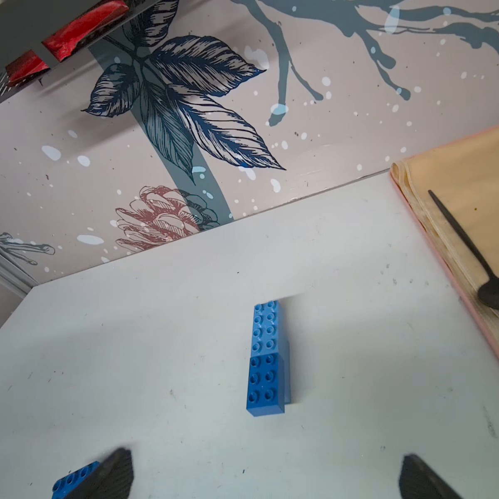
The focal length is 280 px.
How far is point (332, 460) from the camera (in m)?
0.230
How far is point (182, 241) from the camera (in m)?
0.506
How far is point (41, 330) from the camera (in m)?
0.505
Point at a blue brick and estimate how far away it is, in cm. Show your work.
Position in the image: (267, 366)
Endpoints: (248, 384), (285, 386)
Span in the image = sqrt((285 - 248)^2 + (386 - 384)^2) = 37 px
Physical span ≈ 3.4 cm
Distance = focal length * physical span / span in the image = 280 * 3.4 / 37 = 25.7 cm
